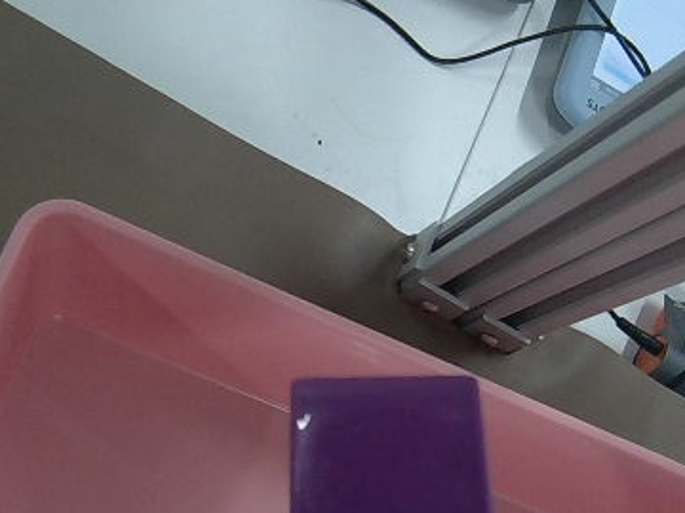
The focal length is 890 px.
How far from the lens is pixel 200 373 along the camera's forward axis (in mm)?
358

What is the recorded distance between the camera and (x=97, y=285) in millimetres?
308

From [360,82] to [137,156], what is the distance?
21.7 cm

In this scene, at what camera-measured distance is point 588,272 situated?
1.090 ft

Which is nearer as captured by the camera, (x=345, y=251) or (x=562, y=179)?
(x=562, y=179)

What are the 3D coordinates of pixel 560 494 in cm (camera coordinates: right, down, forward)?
(9.2, 10.1, 36.9)

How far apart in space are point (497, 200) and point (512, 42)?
10.92 inches

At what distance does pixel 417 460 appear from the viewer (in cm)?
13.6

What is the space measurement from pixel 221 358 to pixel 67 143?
117 mm

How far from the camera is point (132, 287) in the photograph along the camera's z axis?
300 millimetres

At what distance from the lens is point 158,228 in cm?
37.7

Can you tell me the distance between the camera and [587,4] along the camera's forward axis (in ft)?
2.021

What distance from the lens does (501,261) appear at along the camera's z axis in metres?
0.355

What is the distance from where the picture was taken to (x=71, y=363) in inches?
13.51

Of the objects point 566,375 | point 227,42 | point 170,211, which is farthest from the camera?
point 227,42

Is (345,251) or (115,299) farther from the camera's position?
(345,251)

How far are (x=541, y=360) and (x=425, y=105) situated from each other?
0.218 meters

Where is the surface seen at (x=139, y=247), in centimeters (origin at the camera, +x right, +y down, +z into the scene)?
(-6.2, -0.3, 27.2)

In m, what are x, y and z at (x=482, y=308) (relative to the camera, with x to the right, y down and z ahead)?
(0.061, 0.023, 0.388)

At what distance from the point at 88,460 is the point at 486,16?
1.378 feet

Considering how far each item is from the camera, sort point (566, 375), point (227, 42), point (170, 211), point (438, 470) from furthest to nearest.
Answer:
1. point (227, 42)
2. point (566, 375)
3. point (170, 211)
4. point (438, 470)

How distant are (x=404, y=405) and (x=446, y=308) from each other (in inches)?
10.07
